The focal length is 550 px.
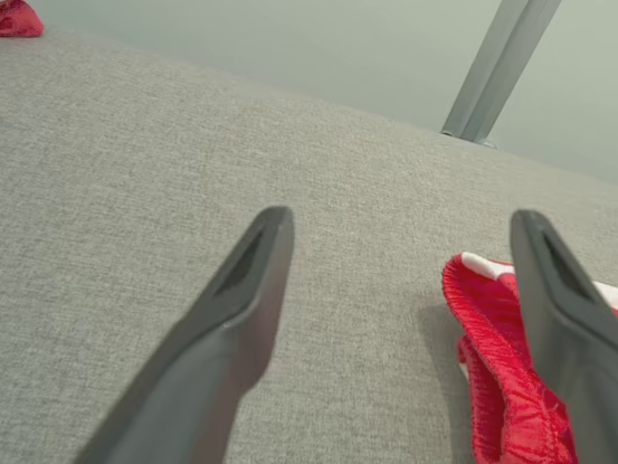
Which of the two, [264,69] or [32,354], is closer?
[32,354]

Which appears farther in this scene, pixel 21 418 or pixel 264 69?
pixel 264 69

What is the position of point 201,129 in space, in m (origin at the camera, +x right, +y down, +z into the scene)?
(-0.062, -0.061, 0.323)

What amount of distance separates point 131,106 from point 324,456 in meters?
0.225

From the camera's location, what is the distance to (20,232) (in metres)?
0.228

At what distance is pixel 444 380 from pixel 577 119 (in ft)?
2.116

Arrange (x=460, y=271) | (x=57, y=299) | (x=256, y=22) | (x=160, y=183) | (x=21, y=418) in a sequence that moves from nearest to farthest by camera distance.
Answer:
(x=21, y=418) → (x=57, y=299) → (x=460, y=271) → (x=160, y=183) → (x=256, y=22)

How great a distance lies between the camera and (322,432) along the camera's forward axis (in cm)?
19.6

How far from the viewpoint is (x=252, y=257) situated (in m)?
0.095

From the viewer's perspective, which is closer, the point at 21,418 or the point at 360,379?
the point at 21,418

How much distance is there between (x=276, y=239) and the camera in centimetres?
9.8

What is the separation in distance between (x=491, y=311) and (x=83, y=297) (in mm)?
166

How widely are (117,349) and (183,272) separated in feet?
0.141

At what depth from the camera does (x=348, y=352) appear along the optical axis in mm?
224

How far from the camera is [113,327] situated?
0.677 ft

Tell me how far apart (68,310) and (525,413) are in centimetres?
17.0

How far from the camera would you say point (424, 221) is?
307 millimetres

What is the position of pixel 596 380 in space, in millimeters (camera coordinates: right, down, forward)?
(40, 21, 72)

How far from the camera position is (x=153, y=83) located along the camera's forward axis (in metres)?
0.359

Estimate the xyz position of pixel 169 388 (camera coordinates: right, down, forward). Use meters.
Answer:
(-0.017, 0.019, 0.070)

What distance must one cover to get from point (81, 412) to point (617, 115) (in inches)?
30.65

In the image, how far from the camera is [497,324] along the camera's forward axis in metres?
0.228

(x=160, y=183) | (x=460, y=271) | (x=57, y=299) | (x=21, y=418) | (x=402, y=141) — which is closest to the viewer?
(x=21, y=418)
